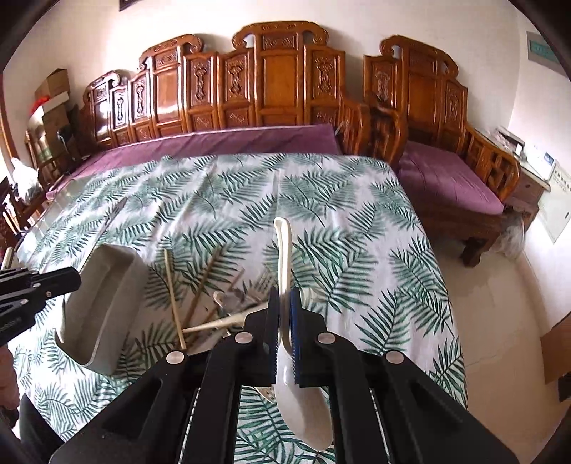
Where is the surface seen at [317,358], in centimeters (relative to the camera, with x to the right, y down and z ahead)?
(1.2, 4.3, 7.2)

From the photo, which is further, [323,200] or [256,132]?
[256,132]

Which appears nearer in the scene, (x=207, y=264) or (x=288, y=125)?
(x=207, y=264)

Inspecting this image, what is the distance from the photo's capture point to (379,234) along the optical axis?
37.3 cm

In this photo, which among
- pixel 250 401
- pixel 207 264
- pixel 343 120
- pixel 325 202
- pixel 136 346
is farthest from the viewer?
pixel 343 120

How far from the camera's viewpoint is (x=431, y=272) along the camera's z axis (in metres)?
0.311

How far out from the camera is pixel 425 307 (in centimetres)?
27.1

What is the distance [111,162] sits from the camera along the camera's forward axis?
980mm

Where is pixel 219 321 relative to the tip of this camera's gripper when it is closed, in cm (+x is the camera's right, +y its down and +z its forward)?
(-8.7, 7.0, 14.0)

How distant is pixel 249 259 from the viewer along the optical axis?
34.2cm

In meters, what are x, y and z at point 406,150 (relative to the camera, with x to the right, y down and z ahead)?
(0.566, -0.421, 0.845)

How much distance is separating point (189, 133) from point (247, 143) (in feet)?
1.700

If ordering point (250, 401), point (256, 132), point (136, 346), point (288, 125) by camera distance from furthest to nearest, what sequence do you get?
point (288, 125)
point (256, 132)
point (136, 346)
point (250, 401)

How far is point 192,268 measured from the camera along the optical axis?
33.1cm

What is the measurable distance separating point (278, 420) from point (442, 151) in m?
1.368

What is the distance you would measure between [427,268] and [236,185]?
0.429m

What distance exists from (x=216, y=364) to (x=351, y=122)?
2.862ft

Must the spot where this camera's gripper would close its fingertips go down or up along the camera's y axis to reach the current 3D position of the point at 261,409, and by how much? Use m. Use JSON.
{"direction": "down", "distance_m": 0.153}

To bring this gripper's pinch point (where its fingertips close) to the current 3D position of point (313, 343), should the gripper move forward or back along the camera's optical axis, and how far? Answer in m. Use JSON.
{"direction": "back", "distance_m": 0.051}

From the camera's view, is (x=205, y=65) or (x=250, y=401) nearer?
(x=250, y=401)

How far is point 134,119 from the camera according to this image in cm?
108.0

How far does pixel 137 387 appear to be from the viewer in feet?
0.151

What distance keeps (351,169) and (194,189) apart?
39.2cm

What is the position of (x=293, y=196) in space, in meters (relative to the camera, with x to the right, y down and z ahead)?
(0.019, -0.093, 0.450)

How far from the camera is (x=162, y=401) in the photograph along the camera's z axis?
1.70 inches

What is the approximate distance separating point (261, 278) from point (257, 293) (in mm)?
26

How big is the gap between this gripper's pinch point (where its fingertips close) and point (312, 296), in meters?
0.176
